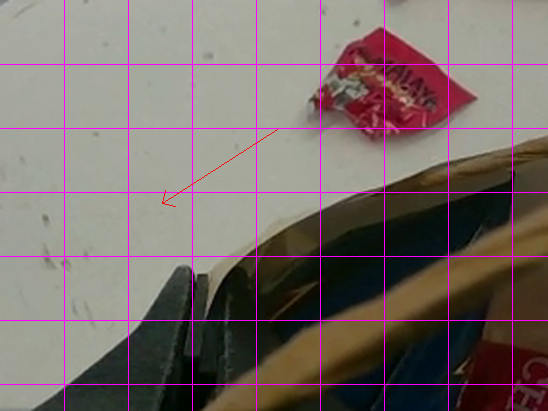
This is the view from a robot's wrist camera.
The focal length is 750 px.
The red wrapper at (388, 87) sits 48.9 cm from the camera.
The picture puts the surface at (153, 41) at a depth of 55.9 cm.
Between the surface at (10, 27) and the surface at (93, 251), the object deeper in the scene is the surface at (10, 27).
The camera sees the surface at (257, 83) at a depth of 52.6 cm.
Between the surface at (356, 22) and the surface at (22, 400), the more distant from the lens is the surface at (356, 22).
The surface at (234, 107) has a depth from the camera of 52.0 cm.
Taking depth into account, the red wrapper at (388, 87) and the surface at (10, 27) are 30.7 cm apart.
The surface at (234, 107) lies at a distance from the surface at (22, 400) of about 23.4 cm.
